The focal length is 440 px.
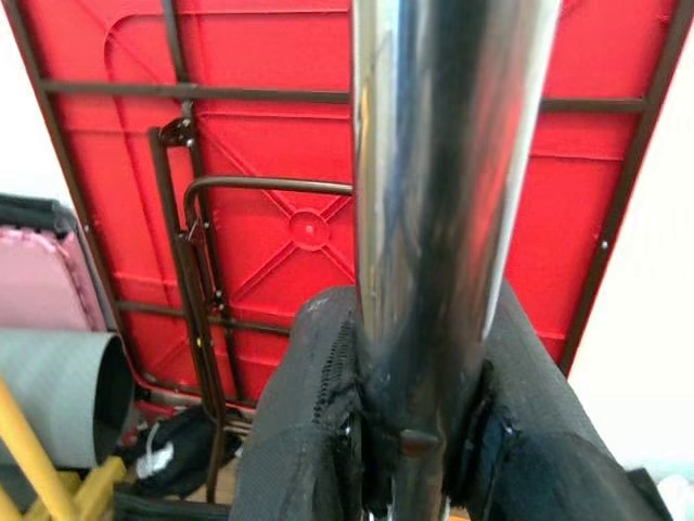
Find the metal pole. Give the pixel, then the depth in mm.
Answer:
(450, 195), 68 mm

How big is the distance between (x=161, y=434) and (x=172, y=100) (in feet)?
2.399

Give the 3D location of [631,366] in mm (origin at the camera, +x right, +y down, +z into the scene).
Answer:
(466, 183, 729)

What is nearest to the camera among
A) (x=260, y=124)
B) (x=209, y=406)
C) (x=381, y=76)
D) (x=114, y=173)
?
(x=381, y=76)

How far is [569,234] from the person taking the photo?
0.586 meters

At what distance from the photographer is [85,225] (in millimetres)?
771

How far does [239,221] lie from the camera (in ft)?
2.288

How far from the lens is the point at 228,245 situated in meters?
0.728

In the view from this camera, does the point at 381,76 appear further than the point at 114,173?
No

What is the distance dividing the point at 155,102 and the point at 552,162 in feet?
1.780

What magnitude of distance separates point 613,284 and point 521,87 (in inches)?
28.02

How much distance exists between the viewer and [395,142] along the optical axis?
0.219 ft

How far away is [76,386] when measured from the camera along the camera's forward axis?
2.590 ft

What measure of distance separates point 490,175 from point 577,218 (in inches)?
22.70

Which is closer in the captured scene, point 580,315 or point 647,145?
point 647,145

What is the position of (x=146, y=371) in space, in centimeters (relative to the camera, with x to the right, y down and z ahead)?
(-43.4, 25.0, 95.2)

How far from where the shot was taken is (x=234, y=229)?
70.7 cm

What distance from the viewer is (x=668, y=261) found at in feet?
2.057
